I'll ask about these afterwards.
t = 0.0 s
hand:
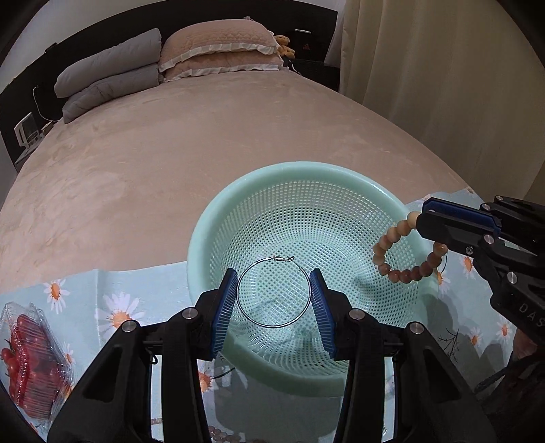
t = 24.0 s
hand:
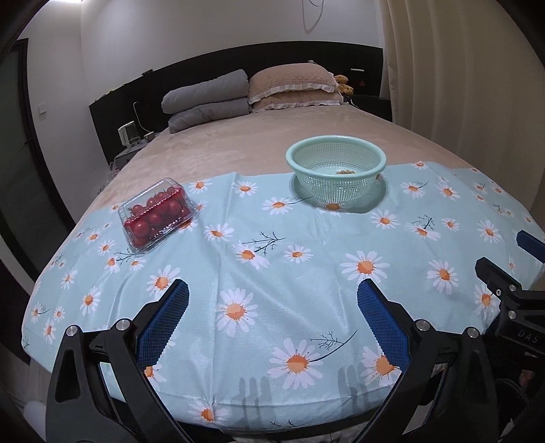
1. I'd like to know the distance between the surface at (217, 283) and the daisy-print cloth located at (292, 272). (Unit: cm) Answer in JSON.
{"estimate_cm": 10.5}
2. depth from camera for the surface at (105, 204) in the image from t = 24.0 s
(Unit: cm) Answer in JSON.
{"estimate_cm": 55.1}
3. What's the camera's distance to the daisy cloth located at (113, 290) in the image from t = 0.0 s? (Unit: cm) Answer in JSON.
{"estimate_cm": 16.9}
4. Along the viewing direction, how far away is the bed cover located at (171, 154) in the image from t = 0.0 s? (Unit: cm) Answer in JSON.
{"estimate_cm": 34.1}
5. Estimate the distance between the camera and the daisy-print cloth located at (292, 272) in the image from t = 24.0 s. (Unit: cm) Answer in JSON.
{"estimate_cm": 28.0}
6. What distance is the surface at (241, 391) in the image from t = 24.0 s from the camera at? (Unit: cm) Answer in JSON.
{"estimate_cm": 17.1}
